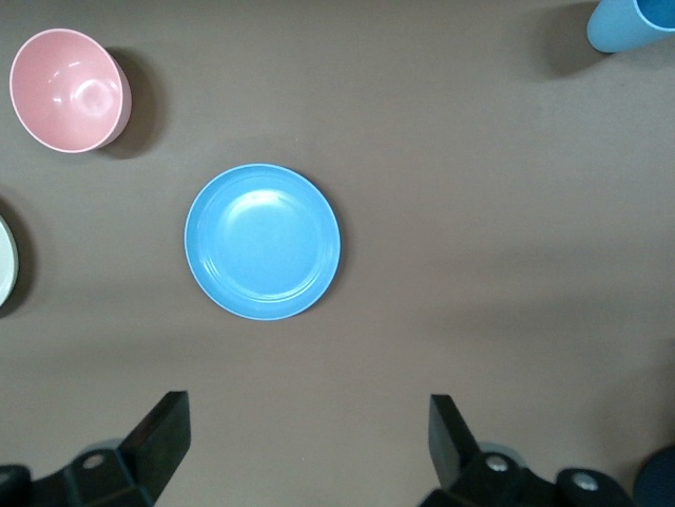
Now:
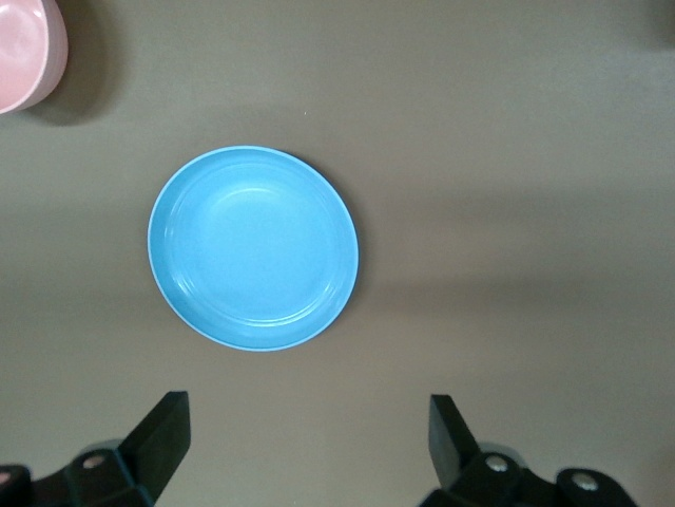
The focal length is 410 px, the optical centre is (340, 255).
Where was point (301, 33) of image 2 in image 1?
[291, 85]
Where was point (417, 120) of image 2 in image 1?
[377, 140]
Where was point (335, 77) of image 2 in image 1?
[317, 113]
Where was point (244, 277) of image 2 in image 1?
[255, 264]
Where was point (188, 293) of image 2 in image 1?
[213, 277]
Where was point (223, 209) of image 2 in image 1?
[239, 213]
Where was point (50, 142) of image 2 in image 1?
[113, 170]
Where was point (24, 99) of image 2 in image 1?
[102, 141]
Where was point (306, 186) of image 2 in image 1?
[299, 192]
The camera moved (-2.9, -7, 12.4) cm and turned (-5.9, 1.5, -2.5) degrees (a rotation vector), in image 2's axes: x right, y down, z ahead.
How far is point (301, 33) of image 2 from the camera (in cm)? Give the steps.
Match in image 1: (291, 85)
Lens distortion: small
Without the rotation = (291, 85) rotated by (5.9, -1.5, 2.5) degrees = (286, 30)
Parallax in x = 286 − 301 = -15 px
Pixels from centre = 286 − 340 = -54 px
Depth = (focal length × move right − pixels from centre × move ahead) / parallax = (410 × (-2.9) − (-54) × 12.4) / (-15) = (-1189 − (-669.6)) / (-15) = -519.4 / (-15) = 34.6 cm
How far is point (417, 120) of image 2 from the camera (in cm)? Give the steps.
Match in image 1: (377, 140)
Lens distortion: small
Without the rotation = (377, 140) rotated by (5.9, -1.5, 2.5) degrees = (373, 95)
Parallax in x = 373 − 417 = -44 px
Pixels from centre = 373 − 340 = 33 px
Depth = (focal length × move right − pixels from centre × move ahead) / parallax = (410 × (-2.9) − 33 × 12.4) / (-44) = (-1189 − 409.2) / (-44) = -1598.2 / (-44) = 36.3 cm
